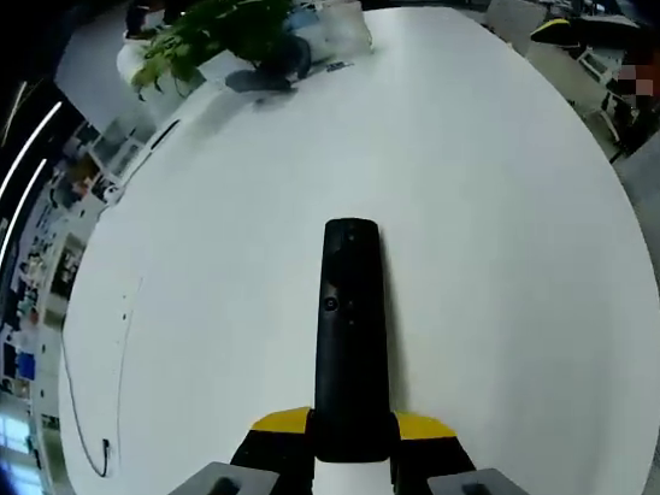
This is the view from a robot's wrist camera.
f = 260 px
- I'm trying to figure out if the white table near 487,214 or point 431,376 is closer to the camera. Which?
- point 431,376
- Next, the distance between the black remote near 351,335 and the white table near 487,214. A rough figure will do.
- 135 mm
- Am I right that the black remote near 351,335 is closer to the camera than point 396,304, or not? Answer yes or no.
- yes
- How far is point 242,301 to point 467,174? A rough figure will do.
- 218 mm
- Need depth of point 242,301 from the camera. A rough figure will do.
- 201 mm
